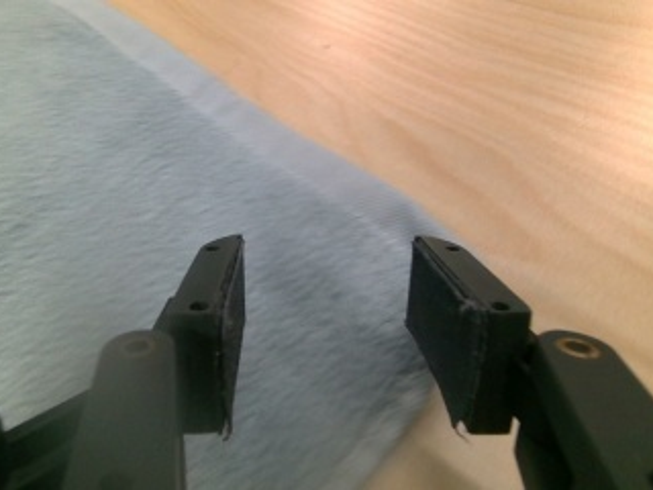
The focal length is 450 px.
<question>For this image, determine the depth of the surface at 188,143. Reply in plain English.</question>
<answer>6.8 inches.</answer>
<question>How far from the surface at 1,215 is the surface at 119,231? Reply in plain English.</question>
<answer>Just about 2.0 inches.</answer>
<question>Quick one: the surface at 370,66 nearer the lens than the surface at 429,190? True or false?</question>
<answer>False</answer>
